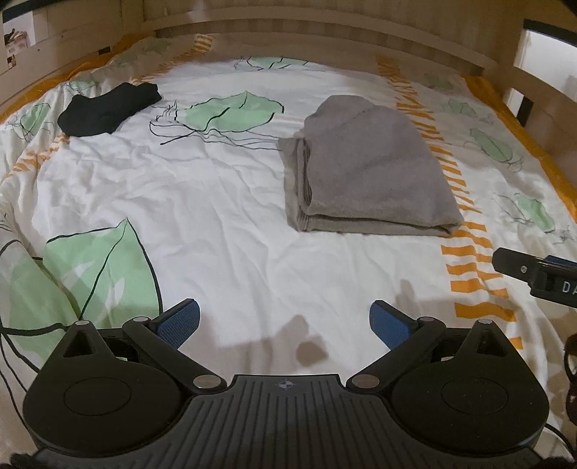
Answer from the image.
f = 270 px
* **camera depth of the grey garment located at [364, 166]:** 0.31 m
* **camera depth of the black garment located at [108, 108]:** 0.49 m
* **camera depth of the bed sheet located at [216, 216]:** 0.31 m
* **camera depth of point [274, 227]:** 0.30 m
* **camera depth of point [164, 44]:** 0.94 m
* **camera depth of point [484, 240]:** 0.29 m
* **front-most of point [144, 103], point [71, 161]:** point [71, 161]
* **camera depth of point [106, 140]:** 0.45 m
